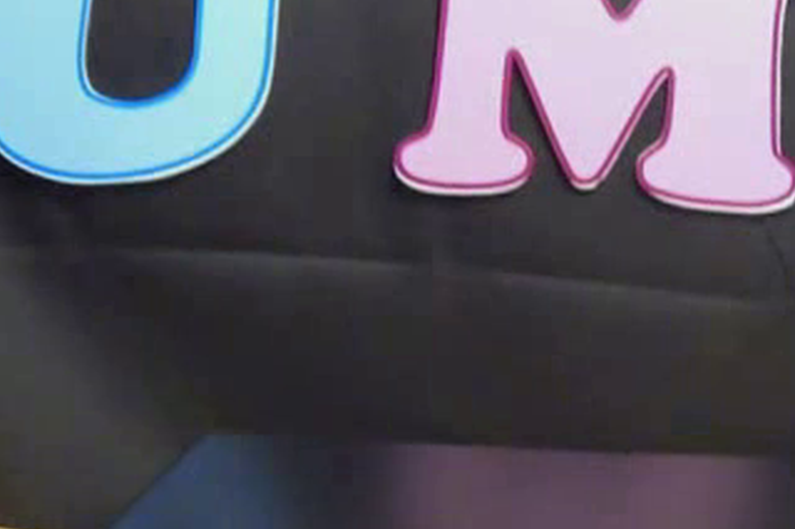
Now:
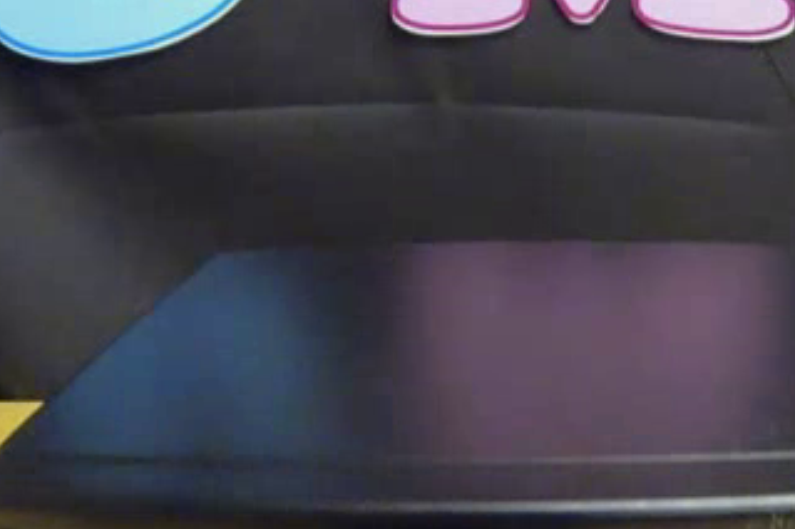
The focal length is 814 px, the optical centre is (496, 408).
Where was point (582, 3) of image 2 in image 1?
[586, 167]
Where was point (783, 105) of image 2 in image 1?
[778, 280]
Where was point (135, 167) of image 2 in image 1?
[122, 300]
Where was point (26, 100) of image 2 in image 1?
[19, 216]
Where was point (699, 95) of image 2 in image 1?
[695, 268]
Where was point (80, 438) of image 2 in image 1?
out of view
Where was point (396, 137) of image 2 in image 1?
[388, 294]
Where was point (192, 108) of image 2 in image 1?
[186, 245]
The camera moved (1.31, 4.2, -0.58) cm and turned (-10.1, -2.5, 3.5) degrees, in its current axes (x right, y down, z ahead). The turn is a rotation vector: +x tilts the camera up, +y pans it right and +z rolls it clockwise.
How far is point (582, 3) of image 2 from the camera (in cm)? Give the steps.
In image 1: (586, 167)
Lens distortion: too large to triangulate
Estimated depth ≈ 61.0 cm
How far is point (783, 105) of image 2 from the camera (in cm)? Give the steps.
In image 1: (778, 280)
Lens distortion: too large to triangulate
Estimated depth ≈ 66.5 cm
